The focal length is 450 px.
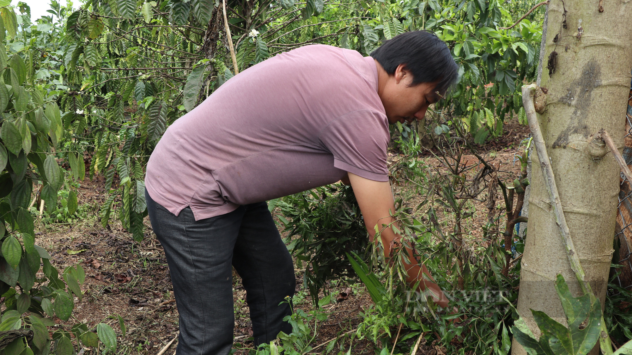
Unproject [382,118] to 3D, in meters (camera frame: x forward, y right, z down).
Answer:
(1.33, 0.19, -0.17)

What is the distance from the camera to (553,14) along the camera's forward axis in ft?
3.74

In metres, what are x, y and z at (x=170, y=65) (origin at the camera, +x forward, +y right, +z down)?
(3.80, -1.22, -0.94)

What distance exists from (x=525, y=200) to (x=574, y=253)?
1205mm

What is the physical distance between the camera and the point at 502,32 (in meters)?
2.72

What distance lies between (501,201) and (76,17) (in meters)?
3.51

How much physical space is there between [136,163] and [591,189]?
219 centimetres

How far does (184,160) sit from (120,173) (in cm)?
111

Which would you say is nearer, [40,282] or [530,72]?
[40,282]

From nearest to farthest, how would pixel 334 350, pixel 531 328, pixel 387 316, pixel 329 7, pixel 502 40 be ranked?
pixel 531 328
pixel 387 316
pixel 334 350
pixel 502 40
pixel 329 7

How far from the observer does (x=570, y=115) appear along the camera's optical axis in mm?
1111

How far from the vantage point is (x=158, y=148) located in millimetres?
1604

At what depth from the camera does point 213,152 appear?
146 cm

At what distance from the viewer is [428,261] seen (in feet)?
4.85

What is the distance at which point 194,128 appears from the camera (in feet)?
4.90

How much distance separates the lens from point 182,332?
1.65 meters

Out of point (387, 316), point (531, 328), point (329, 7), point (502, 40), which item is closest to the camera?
point (531, 328)

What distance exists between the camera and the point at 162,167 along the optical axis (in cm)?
156

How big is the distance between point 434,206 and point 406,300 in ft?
8.59

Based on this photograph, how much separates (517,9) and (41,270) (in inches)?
311

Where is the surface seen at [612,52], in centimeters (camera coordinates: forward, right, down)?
(107, 70, -29)

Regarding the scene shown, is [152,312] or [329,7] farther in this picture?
[329,7]

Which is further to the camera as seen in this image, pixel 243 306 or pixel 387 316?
pixel 243 306
